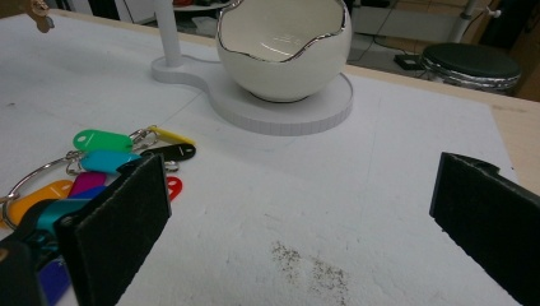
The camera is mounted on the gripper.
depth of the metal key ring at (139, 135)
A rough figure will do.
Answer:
Approximately 25 cm.
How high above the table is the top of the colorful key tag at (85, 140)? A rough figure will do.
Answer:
It reaches 2 cm.
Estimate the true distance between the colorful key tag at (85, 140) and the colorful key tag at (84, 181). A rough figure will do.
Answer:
Straight line: 4 cm.
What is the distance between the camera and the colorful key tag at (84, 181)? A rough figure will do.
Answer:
Somewhere near 20 cm.
